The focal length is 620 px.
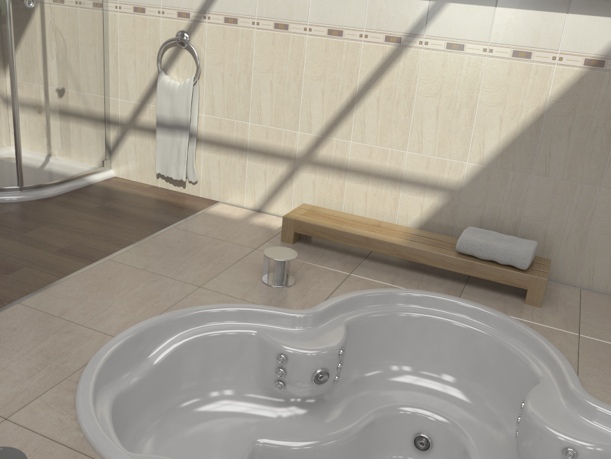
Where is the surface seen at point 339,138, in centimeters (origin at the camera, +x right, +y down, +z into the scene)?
(18, -48, 325)

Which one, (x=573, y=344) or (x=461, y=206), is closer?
(x=573, y=344)

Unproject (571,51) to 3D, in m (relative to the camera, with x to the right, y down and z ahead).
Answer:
(1.17, -0.78, 2.69)

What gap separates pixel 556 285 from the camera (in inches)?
117

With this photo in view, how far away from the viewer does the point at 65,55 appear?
338 centimetres

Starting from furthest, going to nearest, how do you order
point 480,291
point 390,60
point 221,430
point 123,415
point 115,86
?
point 115,86, point 390,60, point 480,291, point 221,430, point 123,415

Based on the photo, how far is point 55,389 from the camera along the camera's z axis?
1898 millimetres

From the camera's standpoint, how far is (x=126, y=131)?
12.5ft

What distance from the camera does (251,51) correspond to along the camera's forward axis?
10.9ft

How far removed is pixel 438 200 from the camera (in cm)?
314

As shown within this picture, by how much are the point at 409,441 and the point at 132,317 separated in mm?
1277

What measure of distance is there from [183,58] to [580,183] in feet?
7.21

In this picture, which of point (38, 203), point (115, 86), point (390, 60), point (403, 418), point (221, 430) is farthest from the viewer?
point (115, 86)

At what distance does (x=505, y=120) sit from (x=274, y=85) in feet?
3.98

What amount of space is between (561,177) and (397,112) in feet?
2.74

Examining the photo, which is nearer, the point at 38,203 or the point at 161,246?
the point at 161,246

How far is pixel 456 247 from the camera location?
9.35ft

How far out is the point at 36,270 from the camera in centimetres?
263

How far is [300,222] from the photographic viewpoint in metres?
3.10

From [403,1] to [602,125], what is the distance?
1.07 metres

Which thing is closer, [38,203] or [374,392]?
[374,392]

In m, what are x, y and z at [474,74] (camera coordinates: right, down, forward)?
(0.79, -0.73, 2.88)

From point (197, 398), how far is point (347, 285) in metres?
0.81
